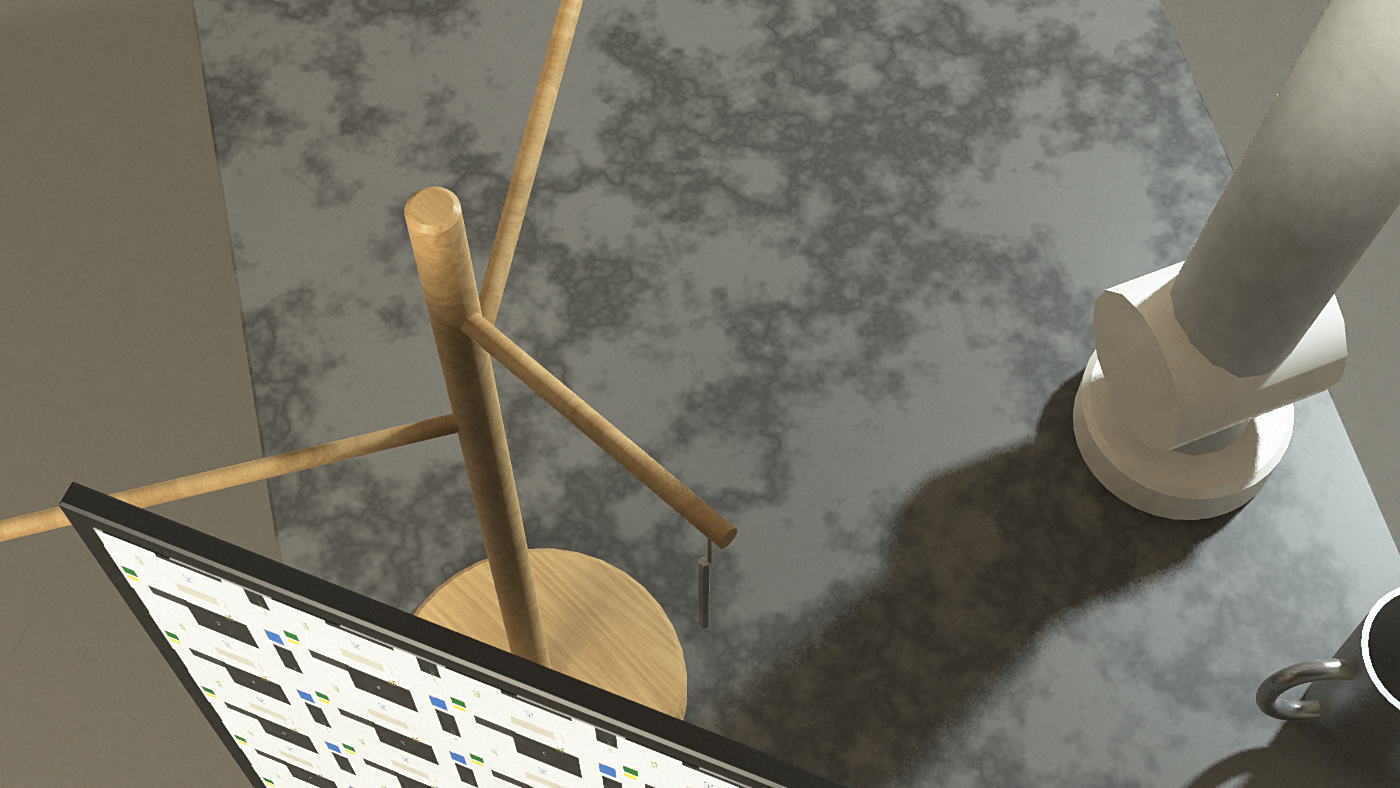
nearer the camera, the surface at (178,517) or the surface at (597,592) - the surface at (597,592)
sensor-to-mug at (1350,700) distance - 95.8 cm
closest between the surface at (124,302) and the surface at (1137,420) - the surface at (1137,420)
measured depth of the surface at (1394,523) - 192.6 cm
direct distance the mug at (1350,700)–the surface at (1137,420) - 17.2 cm
estimated depth of the surface at (350,373) - 111.9 cm
